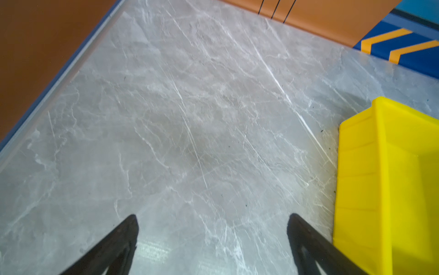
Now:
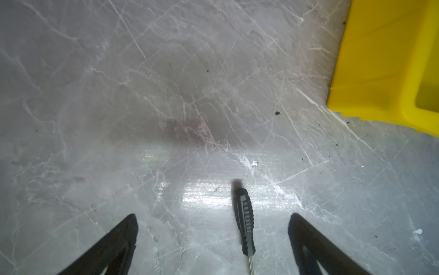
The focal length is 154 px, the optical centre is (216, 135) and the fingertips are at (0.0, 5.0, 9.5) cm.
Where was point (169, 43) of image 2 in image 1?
[224, 182]
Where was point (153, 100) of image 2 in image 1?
[205, 219]
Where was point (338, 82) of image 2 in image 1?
[338, 236]
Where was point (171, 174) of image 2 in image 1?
out of view
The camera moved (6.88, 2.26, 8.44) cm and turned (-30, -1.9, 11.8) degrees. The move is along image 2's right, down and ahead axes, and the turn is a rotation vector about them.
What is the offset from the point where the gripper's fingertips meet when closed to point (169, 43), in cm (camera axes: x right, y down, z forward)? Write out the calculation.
Match in image 1: (224, 182)
Lens distortion: small
With the camera's turn undone = (224, 182) rotated by (30, 1.9, -11.8) degrees = (230, 97)
Parallax in x = 230 - 169 = 61 px
Pixels from centre = 230 - 216 = 14 px
Depth = (focal length · move right - pixels from centre · move ahead) / parallax = (154 · 6.88 - 14 · 8.44) / 61 = (1059.52 - 118.16) / 61 = 941.36 / 61 = 15.4 cm
Right of the camera ≈ -4.7 cm
Down from the camera ≈ -8.6 cm
From the fingertips = (right, down, depth) - fingertips = (-4.7, -8.6, 15.4) - (0.0, 5.0, 9.5) = (-4.7, -13.6, 5.9) cm
Between the fingers? no
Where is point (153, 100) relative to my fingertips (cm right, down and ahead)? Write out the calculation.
Match in image 1: (205, 219)
Lens distortion: small
With the camera's turn undone = (205, 219) rotated by (30, 1.9, -11.8) degrees = (219, 132)
Parallax in x = 219 - 153 = 66 px
Pixels from centre = 219 - 216 = 3 px
Depth = (focal length · move right - pixels from centre · move ahead) / parallax = (154 · 6.88 - 3 · 8.44) / 66 = (1059.52 - 25.32) / 66 = 1034.2 / 66 = 15.7 cm
Right of the camera ≈ -6.4 cm
Down from the camera ≈ -3.3 cm
From the fingertips = (right, down, depth) - fingertips = (-6.4, -3.3, 15.7) - (0.0, 5.0, 9.5) = (-6.4, -8.3, 6.2) cm
Between the fingers? no
